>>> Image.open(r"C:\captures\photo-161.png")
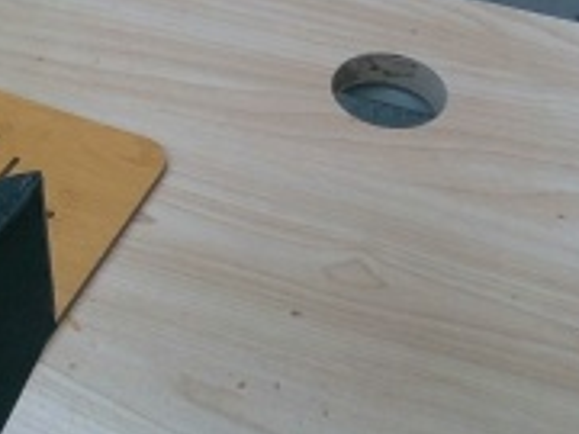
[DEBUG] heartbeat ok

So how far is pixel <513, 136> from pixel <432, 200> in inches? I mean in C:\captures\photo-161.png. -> 2 inches
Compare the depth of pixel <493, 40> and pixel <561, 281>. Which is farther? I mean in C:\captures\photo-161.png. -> pixel <493, 40>
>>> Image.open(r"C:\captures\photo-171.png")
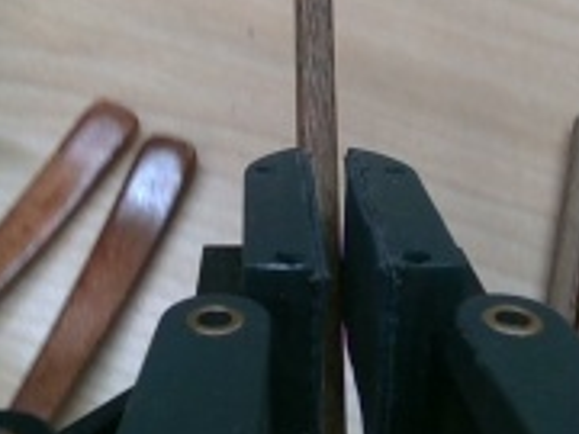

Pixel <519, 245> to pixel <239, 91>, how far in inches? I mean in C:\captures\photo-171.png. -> 3 inches
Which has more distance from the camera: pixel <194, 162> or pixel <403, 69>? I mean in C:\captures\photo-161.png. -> pixel <403, 69>
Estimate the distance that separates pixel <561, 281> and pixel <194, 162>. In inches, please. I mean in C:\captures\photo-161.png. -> 5 inches
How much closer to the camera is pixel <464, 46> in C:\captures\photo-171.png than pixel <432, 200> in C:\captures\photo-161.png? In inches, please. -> 2 inches
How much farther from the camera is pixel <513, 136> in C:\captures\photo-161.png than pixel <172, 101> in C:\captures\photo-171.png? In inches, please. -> 3 inches
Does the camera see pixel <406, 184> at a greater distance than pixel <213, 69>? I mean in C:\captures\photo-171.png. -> no
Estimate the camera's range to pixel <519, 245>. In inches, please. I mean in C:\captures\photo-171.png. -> 7 inches
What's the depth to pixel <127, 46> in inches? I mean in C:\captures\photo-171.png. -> 8 inches
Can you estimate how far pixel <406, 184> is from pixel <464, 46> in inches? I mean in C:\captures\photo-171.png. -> 5 inches
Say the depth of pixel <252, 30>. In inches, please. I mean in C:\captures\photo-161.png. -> 13 inches
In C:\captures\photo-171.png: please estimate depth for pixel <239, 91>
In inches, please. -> 8 inches
